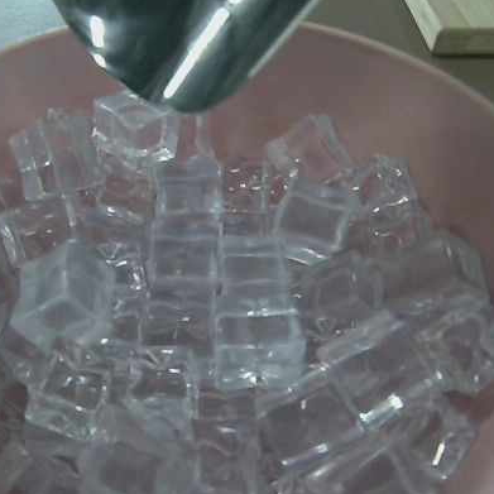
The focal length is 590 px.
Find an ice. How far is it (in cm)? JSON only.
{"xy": [67, 283], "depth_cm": 16.2}
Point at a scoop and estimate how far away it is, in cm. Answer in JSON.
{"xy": [182, 38], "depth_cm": 10.9}
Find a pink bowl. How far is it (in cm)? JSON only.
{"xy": [488, 183], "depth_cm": 18.4}
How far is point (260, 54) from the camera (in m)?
0.109
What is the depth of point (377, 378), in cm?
16.4
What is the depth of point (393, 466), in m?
0.150
